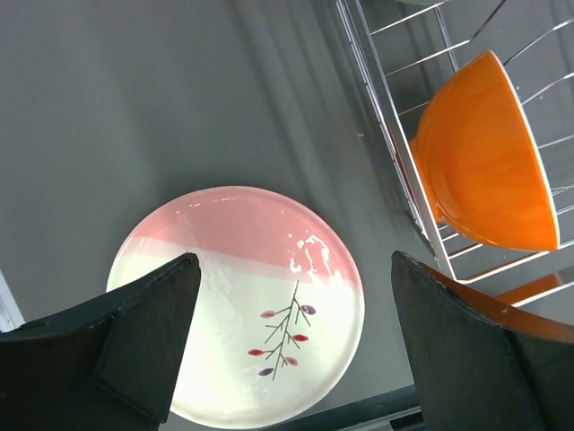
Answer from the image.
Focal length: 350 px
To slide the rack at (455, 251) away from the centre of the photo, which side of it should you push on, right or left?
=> left
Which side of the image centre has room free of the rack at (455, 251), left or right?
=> left
